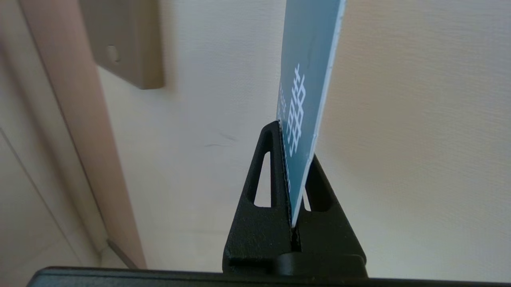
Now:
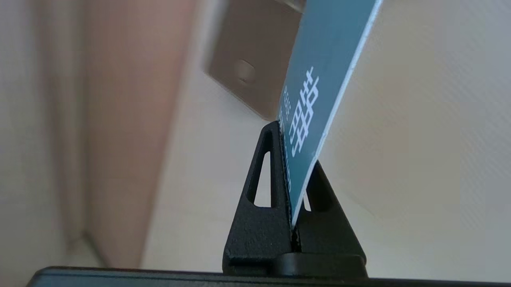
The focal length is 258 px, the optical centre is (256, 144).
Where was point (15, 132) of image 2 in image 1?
[11, 163]
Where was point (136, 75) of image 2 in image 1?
[85, 86]
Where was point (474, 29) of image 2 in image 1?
out of view
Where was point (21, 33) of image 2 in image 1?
out of view
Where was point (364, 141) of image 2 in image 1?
[206, 82]
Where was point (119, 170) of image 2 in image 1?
[108, 175]
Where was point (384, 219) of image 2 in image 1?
[245, 144]
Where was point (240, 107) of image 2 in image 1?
[135, 86]
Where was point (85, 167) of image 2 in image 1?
[87, 182]
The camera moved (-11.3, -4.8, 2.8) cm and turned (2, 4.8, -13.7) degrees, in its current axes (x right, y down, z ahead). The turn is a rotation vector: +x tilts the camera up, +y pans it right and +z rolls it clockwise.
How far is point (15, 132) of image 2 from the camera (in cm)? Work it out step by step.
Same point in image 1: (11, 163)
Lens distortion: small
With the camera's turn undone = (11, 163) rotated by (-2, -4.8, 13.7) degrees = (-32, 107)
Shift in x = -32 - 15 = -47 px
Pixels from centre = -32 - 256 = -288 px
Depth = (focal length * move right - pixels from centre * move ahead) / shift = (258 * (-11.3) - (-288) * 2.8) / (-47) = (-2915.4 - (-806.4)) / (-47) = -2109 / (-47) = 44.9 cm
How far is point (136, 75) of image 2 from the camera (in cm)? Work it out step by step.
Same point in image 1: (85, 86)
Lens distortion: small
With the camera's turn undone = (85, 86) rotated by (-2, -4.8, 13.7) degrees = (73, 49)
Shift in x = 73 - 136 = -63 px
Pixels from centre = 73 - 256 = -183 px
Depth = (focal length * move right - pixels from centre * move ahead) / shift = (258 * (-11.3) - (-183) * 2.8) / (-63) = (-2915.4 - (-512.4)) / (-63) = -2403 / (-63) = 38.1 cm
